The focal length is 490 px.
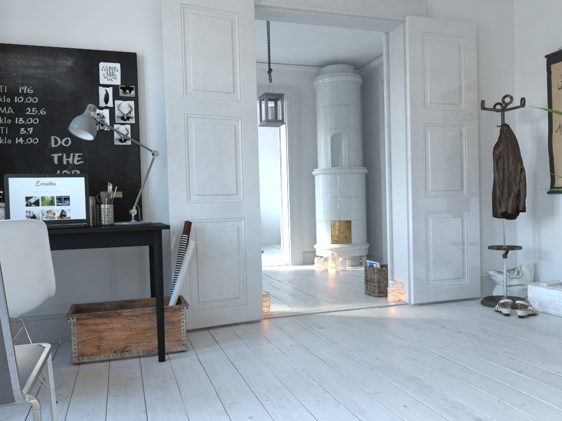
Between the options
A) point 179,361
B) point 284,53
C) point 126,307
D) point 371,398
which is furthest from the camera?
point 284,53

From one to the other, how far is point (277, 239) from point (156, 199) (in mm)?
7721

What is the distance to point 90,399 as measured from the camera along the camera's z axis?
2191 mm

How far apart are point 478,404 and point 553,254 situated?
2.49 meters

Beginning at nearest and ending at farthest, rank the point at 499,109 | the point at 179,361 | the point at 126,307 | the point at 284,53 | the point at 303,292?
1. the point at 179,361
2. the point at 126,307
3. the point at 499,109
4. the point at 303,292
5. the point at 284,53

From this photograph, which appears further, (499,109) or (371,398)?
(499,109)

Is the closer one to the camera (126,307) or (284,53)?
(126,307)

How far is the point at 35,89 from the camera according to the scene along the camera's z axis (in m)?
3.09

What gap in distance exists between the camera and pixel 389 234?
4287mm

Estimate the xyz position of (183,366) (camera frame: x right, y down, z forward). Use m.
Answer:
(-0.52, 0.79, 2.61)

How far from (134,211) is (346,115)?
13.6 ft

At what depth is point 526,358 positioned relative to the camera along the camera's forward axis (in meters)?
2.59

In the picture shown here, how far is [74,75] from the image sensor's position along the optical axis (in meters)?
3.16

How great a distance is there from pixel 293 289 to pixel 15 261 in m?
3.23

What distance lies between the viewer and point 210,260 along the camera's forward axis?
11.1 ft

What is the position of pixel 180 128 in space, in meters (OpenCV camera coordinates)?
(-0.68, -0.61, 3.27)

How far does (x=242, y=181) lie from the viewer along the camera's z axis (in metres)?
3.48

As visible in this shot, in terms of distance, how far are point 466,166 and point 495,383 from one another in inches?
89.8

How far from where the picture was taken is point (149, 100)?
336 centimetres

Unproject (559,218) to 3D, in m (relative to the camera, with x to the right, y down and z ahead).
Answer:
(2.26, -0.01, 3.95)

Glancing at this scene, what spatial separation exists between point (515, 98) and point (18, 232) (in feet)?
13.5

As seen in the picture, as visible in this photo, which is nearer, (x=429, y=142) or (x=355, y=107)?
(x=429, y=142)

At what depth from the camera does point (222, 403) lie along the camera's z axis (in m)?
2.12
